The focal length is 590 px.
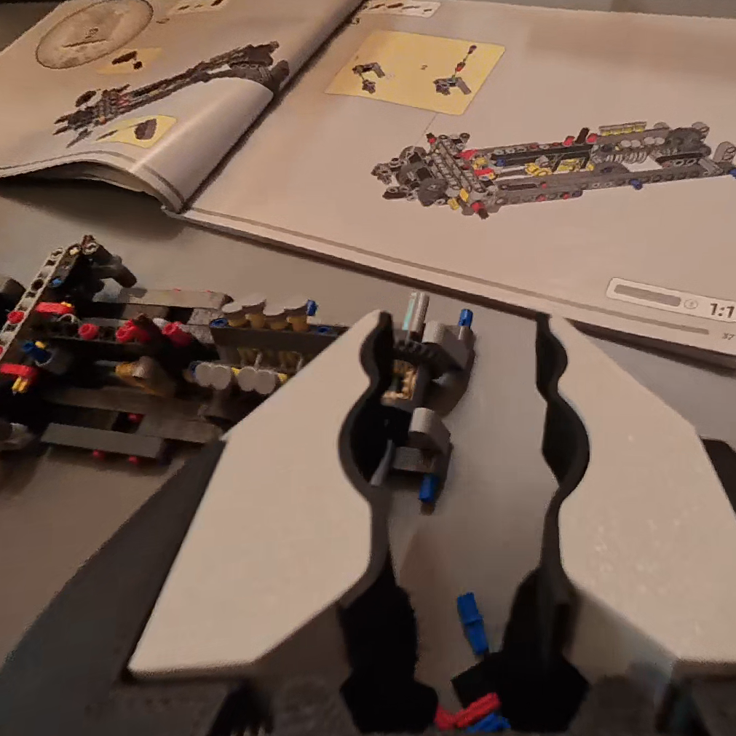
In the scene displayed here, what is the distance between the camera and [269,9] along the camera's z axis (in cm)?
38.0

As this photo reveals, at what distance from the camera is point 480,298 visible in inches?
8.85

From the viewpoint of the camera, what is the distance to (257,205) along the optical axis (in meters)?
0.295

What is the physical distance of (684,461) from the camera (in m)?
0.081

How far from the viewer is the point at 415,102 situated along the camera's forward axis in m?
0.301

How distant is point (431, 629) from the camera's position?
0.169m

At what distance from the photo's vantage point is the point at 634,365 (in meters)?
0.190

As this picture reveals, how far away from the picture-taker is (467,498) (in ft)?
0.611

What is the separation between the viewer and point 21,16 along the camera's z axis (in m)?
0.509
